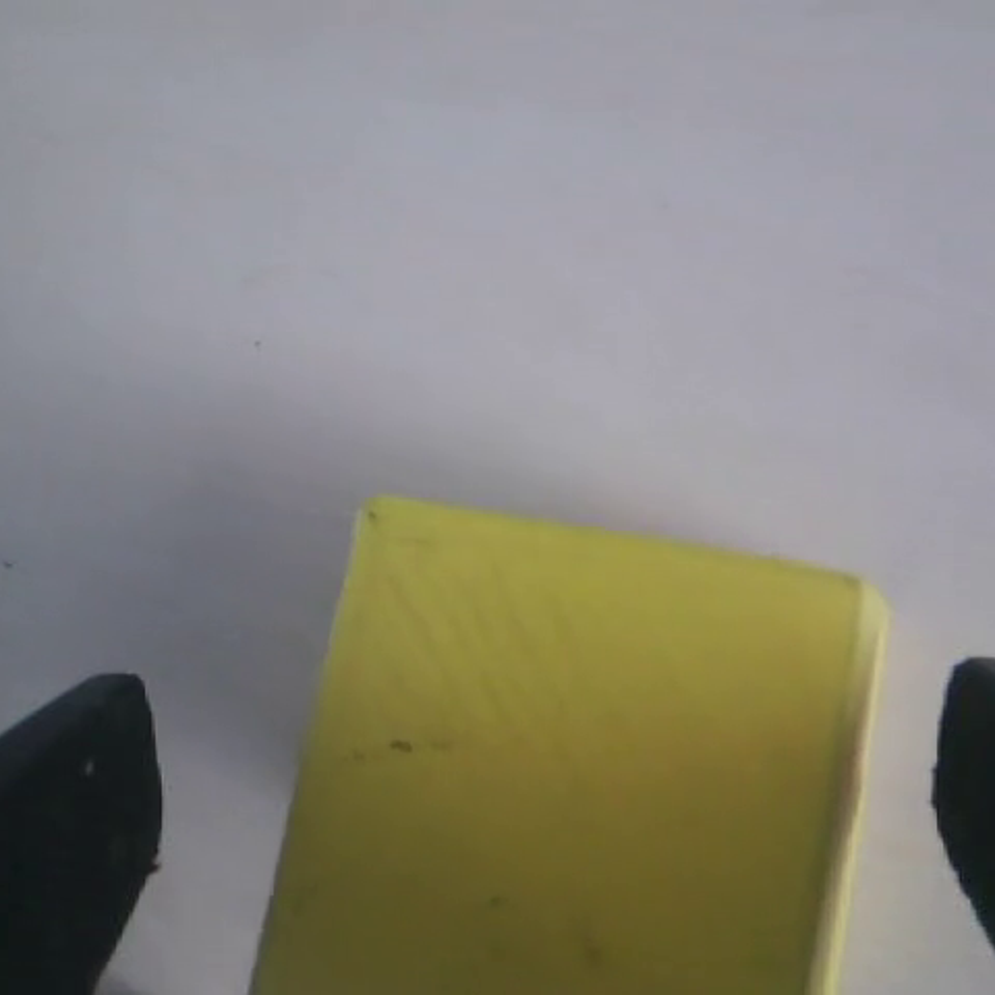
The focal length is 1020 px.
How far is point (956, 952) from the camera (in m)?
0.147
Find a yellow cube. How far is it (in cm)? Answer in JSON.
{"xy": [583, 772], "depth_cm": 10.7}
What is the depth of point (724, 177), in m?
0.182
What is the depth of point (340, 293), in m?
0.204
